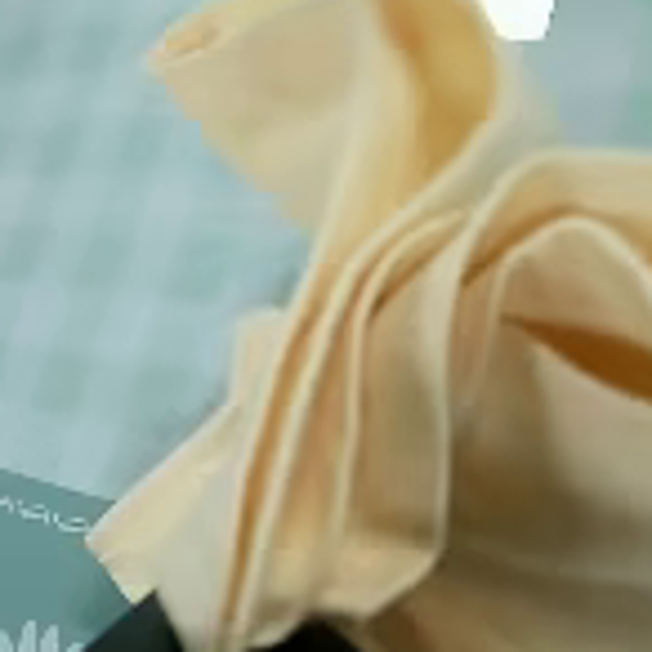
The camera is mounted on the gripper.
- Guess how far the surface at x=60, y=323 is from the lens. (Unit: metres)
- That's 0.613 metres.
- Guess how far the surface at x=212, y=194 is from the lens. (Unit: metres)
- That's 0.580 metres.
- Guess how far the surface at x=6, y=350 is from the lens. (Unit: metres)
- That's 0.633 metres.
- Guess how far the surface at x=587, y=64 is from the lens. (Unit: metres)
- That's 0.476 metres.
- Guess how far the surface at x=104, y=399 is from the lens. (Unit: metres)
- That's 0.570 metres.
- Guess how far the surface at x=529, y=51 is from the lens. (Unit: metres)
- That's 0.494 metres.
